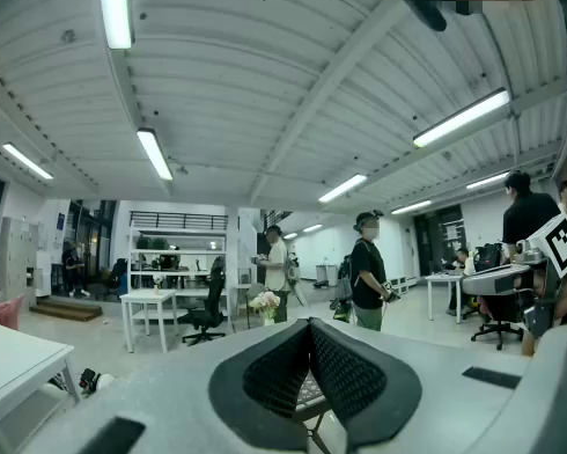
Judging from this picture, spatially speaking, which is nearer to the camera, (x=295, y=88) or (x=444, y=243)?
(x=295, y=88)

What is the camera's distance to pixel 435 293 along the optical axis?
11.219ft

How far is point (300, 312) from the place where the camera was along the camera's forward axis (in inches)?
146.60

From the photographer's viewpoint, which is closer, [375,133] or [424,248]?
[375,133]

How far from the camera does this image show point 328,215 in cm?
557.6

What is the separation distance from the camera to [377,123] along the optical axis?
1927 mm

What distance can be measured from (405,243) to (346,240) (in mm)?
2058

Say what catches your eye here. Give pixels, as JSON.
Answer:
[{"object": "table leg", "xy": [321, 438]}]

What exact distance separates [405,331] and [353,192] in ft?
9.432

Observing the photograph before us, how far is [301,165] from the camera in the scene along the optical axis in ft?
10.084

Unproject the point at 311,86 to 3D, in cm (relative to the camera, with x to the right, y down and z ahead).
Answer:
(25.6, -144.9, 151.1)

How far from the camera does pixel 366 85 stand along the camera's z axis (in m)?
1.404

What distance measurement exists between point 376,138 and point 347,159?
0.672 m

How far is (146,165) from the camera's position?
8.702 ft

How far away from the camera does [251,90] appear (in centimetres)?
157.6

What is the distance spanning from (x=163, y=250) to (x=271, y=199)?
2.794 meters

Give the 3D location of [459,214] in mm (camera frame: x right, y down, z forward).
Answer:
(5555, -446, 3965)

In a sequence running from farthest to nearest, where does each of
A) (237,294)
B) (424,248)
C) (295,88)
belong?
1. (424,248)
2. (237,294)
3. (295,88)
